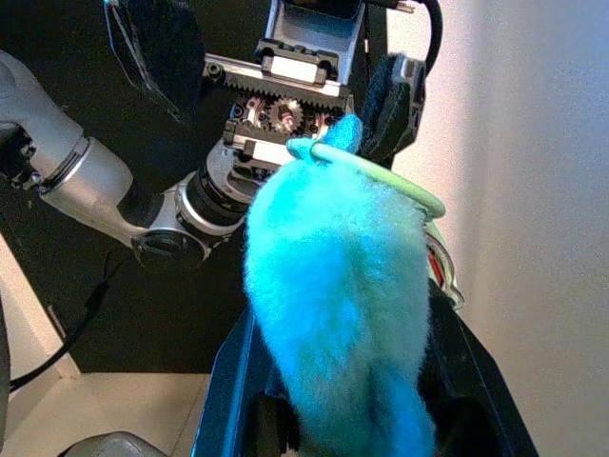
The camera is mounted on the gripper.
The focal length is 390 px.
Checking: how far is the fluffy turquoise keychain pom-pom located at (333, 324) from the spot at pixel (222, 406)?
Straight line: 2.4 cm.
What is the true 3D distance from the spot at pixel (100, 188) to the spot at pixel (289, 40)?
Straight line: 19.4 cm.
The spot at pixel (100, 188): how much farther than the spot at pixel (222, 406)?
The spot at pixel (100, 188) is farther by 22.7 cm.
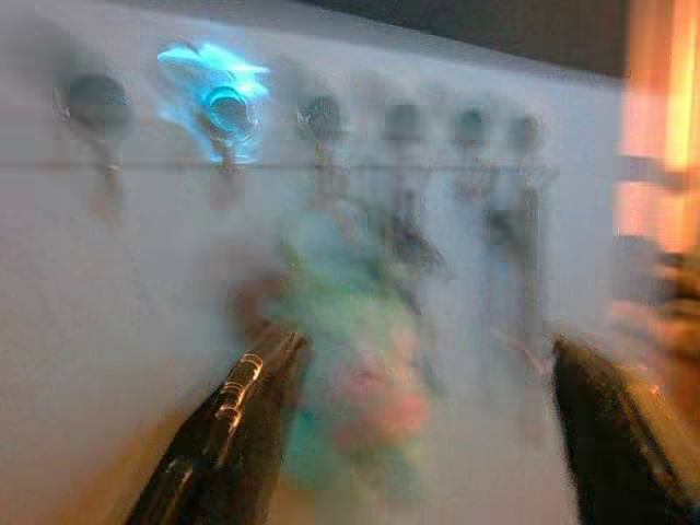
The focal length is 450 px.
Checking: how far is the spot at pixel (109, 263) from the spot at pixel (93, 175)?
Straight line: 2.8 cm.
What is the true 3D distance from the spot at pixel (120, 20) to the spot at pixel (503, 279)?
Straight line: 20.4 cm.
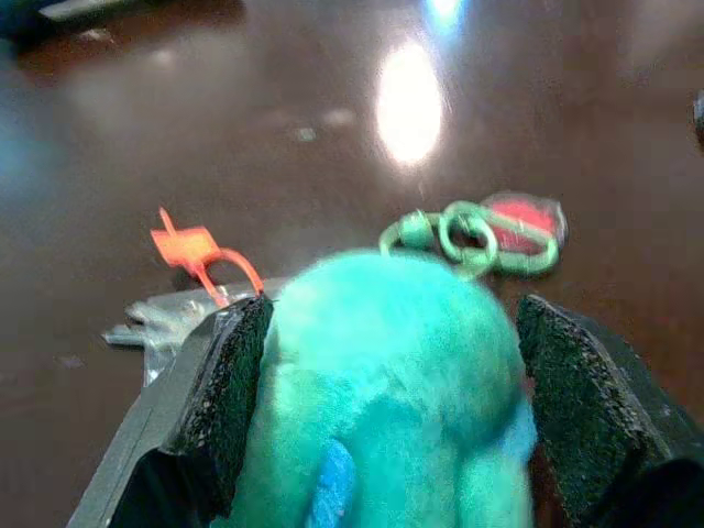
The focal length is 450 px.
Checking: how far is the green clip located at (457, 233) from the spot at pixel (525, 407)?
Straight line: 7.7 cm.
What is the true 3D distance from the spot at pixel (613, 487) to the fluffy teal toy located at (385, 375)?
Straight line: 4.3 cm.
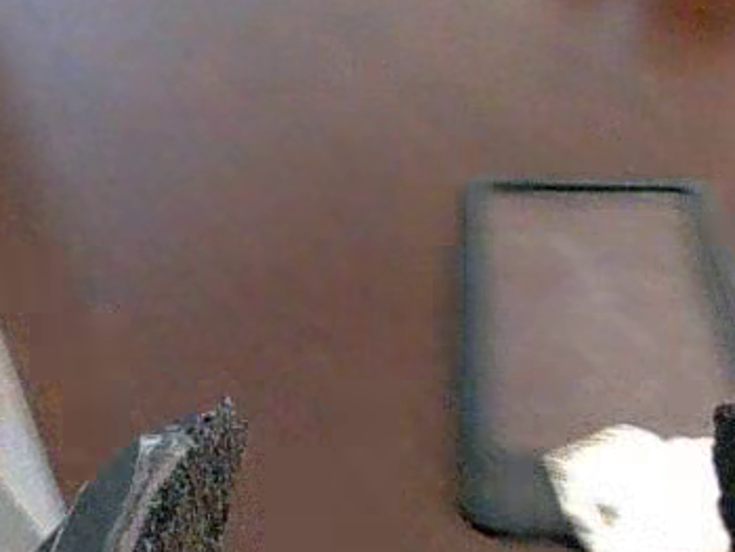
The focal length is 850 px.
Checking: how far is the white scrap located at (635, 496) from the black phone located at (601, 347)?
Straight line: 4.1 cm.
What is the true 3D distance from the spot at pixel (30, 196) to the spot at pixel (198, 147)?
Straight line: 4.7 cm.
